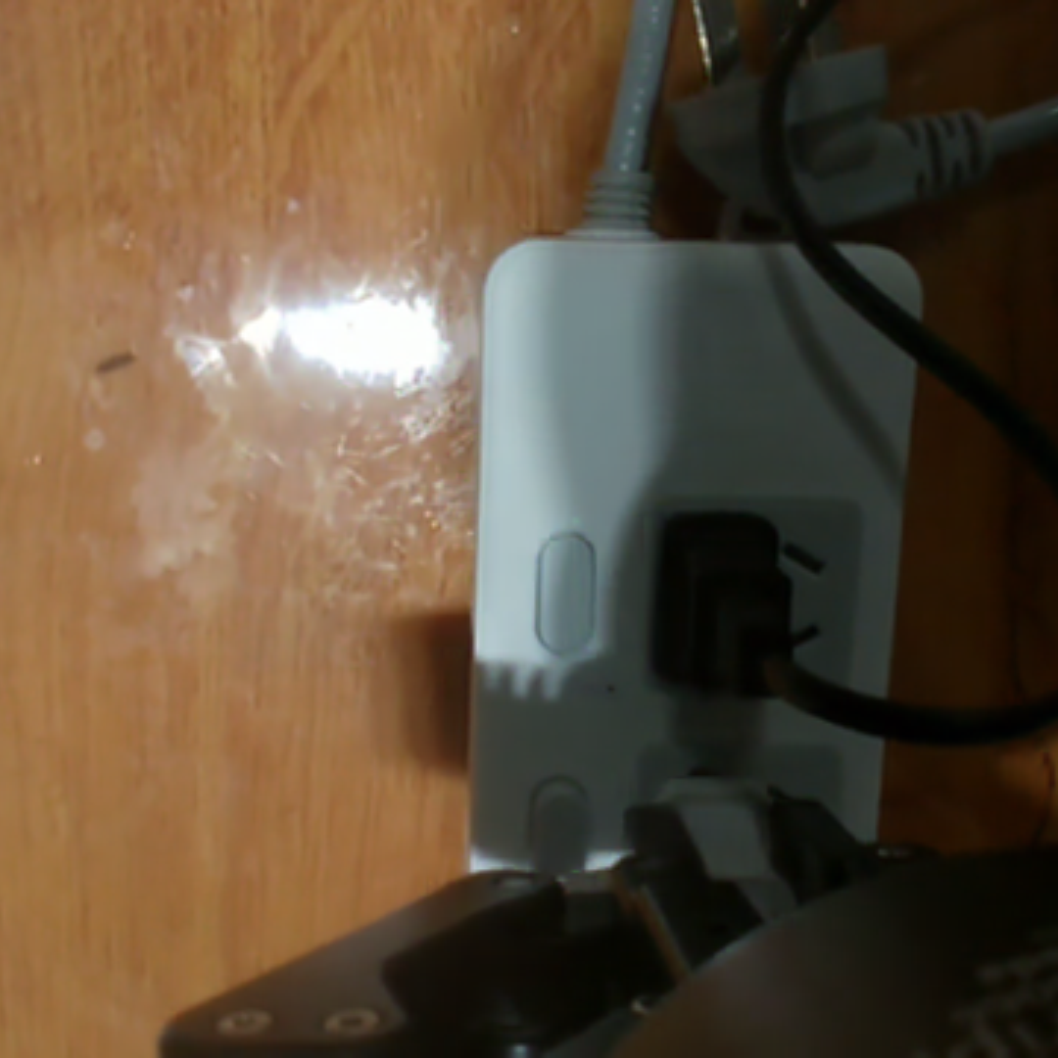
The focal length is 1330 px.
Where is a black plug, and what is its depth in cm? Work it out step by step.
Position in the image: (724, 586)
Edges: (715, 692), (731, 516)
Apparent size = √((731 − 715)² + (692 − 516)²) = 177 px
Real size ≈ 2.8 cm
Depth = focal length × real size ÷ apparent size = 1330 × 2.8 ÷ 177 = 21.0 cm
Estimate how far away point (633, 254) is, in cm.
20.6
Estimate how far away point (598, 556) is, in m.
0.215
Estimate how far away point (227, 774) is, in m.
0.256
